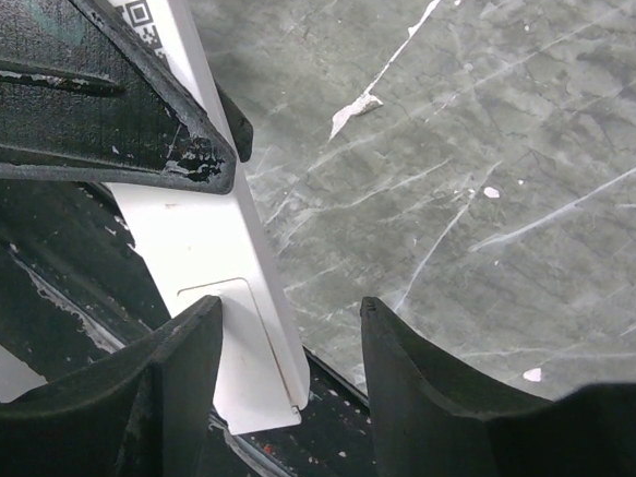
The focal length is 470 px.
Prompt: In this picture, how far from the camera is the surface at <81, 412> in centimeters? Use a full sentence.
Response: From the lens, the surface at <81, 412> is about 5.7 centimetres away.

Prompt: What distance separates the surface at <273, 235> from the camera in centimeters? Use a full sentence.
Response: From the viewpoint of this photo, the surface at <273, 235> is 26.8 centimetres away.

Prompt: Checking: how far is the surface at <7, 102> from my camera right now in centimeters? Use a full sentence.
Response: From where the picture was taken, the surface at <7, 102> is about 11.3 centimetres away.

Prompt: Find the distance between the surface at <277, 416> and the camera. In centimeters, please. Use a full sentence.
Response: Measured from the camera, the surface at <277, 416> is 16.3 centimetres away.

Prompt: Which sits closer to the camera, the surface at <575, 349> or the surface at <56, 50>, in this frame? Use a full sentence.
Response: In this photo, of the surface at <575, 349> and the surface at <56, 50>, the one closer to the camera is the surface at <56, 50>.

Prompt: Say the depth of the surface at <306, 330>. In centimeters, please. Use a full sentence.
Response: Relative to the camera, the surface at <306, 330> sits at a depth of 27.6 centimetres.

